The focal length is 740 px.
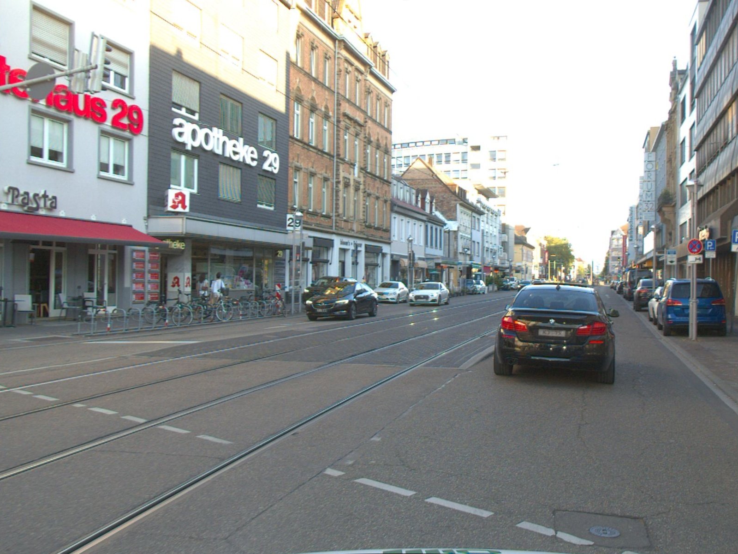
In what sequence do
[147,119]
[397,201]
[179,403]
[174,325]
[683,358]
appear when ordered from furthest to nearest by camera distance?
1. [397,201]
2. [147,119]
3. [174,325]
4. [683,358]
5. [179,403]

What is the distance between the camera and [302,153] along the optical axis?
144ft

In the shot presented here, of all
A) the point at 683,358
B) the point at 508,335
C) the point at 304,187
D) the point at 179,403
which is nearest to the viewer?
the point at 179,403

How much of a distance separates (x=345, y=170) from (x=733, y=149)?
24809mm

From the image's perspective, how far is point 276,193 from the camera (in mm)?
40352

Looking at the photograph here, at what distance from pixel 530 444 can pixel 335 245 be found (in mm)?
42273

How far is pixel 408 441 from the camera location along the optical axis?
7.08 metres

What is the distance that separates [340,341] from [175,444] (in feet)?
37.2

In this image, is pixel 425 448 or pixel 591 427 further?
pixel 591 427

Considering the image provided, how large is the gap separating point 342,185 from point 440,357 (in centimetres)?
3638

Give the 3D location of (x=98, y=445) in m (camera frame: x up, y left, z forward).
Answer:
(-1.44, 2.44, 6.84)

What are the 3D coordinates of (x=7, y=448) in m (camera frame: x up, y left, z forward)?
(-1.42, 3.16, 6.68)

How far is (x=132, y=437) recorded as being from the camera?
282 inches

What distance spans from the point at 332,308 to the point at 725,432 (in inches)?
846

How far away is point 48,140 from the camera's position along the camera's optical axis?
24.4 metres

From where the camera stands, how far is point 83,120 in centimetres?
2573

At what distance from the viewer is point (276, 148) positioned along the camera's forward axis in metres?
40.4

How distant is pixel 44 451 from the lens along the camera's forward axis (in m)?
6.57

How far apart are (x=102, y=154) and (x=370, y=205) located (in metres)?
31.3

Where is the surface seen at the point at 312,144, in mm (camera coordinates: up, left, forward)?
(7749, 3447, 45981)

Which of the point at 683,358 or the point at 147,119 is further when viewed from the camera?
the point at 147,119

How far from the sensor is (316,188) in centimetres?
4608

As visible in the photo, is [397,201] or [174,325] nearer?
[174,325]
